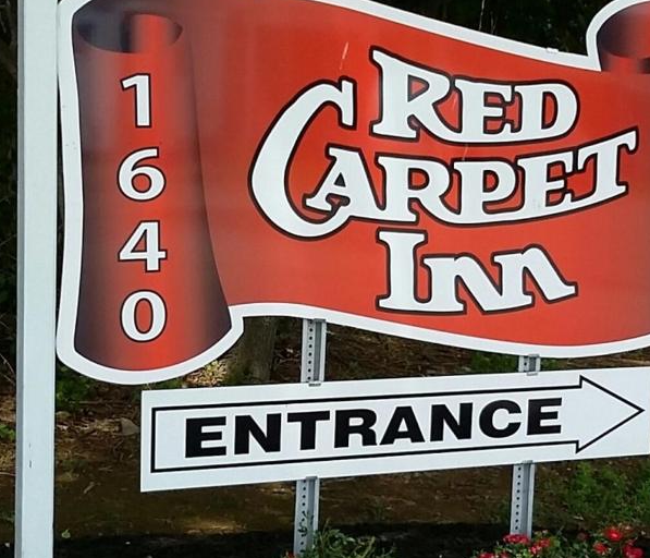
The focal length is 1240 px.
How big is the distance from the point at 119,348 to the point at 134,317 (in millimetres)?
104

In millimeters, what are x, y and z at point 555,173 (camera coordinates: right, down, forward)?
(808, -368, 4329)

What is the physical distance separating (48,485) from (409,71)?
176 centimetres

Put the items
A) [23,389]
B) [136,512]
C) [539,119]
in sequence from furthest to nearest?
1. [136,512]
2. [539,119]
3. [23,389]

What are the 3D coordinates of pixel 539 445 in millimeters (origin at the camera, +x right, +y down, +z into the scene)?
(757, 586, 4338)

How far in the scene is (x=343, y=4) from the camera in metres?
4.05

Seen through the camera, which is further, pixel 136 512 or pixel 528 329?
pixel 136 512

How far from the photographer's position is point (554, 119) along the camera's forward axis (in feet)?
14.1

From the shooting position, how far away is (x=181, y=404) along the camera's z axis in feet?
12.6

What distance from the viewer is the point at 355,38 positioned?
4.07 meters

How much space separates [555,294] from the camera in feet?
14.4

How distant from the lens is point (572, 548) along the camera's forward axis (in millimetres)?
4183

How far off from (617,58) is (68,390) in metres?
4.21

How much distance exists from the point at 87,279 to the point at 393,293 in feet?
3.41

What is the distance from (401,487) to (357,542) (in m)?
2.35

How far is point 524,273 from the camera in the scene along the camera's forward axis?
4.33m

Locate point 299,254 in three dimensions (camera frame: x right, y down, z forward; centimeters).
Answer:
(-8, -8, 405)

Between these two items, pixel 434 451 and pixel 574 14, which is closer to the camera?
pixel 434 451

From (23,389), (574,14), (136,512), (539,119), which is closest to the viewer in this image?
(23,389)

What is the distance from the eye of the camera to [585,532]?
5.10m

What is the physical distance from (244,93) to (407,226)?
0.70 metres

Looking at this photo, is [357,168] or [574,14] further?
[574,14]

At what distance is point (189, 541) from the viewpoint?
5.00 meters
